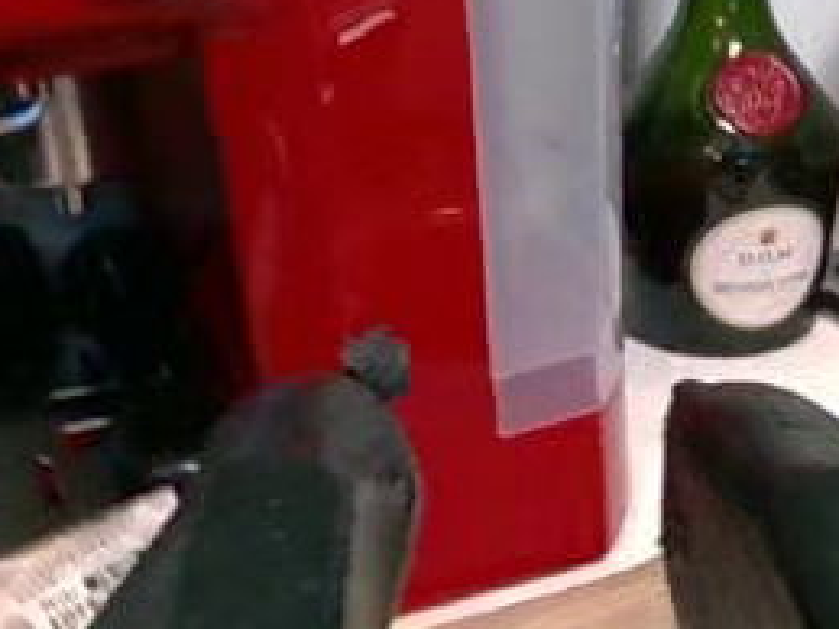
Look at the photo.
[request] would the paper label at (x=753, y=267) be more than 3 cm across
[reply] yes
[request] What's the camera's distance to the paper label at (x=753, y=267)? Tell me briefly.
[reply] That's 52.9 cm.
